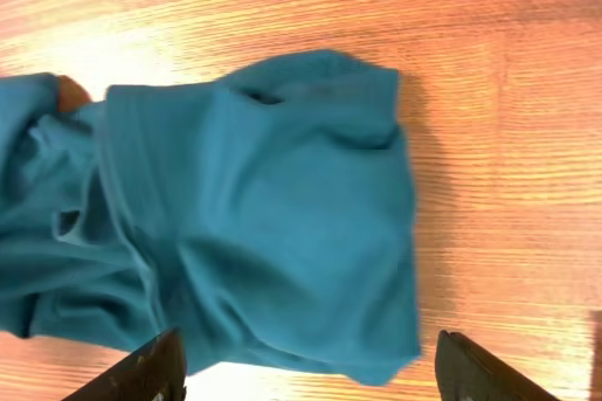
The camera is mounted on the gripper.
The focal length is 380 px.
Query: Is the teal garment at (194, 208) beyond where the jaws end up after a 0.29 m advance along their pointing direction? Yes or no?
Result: no
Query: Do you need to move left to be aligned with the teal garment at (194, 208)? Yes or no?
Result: yes
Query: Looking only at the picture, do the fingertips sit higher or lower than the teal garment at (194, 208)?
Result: lower
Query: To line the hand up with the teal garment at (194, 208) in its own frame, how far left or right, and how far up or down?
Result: left: 0.078 m, down: 0.026 m
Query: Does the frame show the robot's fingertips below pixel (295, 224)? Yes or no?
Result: yes
